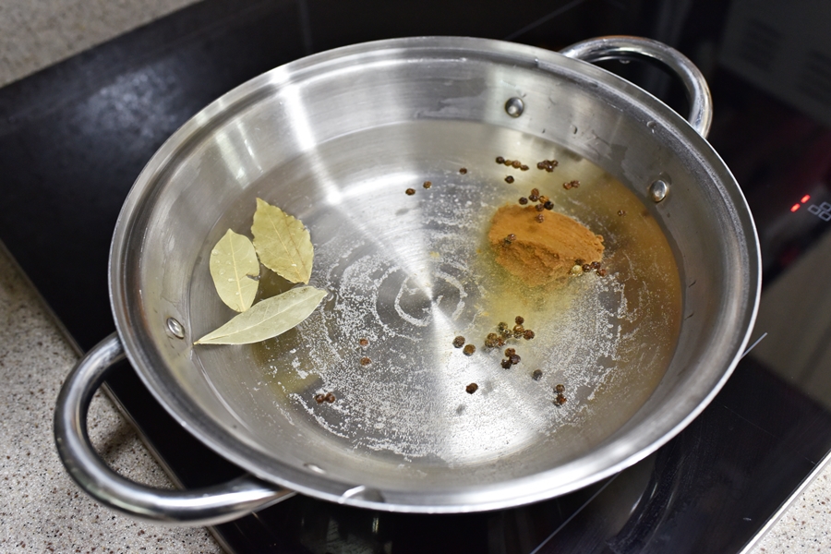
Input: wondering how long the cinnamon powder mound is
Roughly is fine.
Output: About 0.06 m
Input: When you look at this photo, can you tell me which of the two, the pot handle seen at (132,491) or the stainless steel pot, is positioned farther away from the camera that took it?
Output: The stainless steel pot
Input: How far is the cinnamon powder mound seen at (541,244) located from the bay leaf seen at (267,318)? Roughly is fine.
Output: About 0.14 m
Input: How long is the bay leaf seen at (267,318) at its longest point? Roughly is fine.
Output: About 0.07 m
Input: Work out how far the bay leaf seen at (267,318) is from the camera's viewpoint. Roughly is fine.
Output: About 0.43 m
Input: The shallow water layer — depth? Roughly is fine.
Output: About 0.45 m
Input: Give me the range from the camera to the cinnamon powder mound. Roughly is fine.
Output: About 0.46 m
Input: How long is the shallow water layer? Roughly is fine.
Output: About 0.23 m
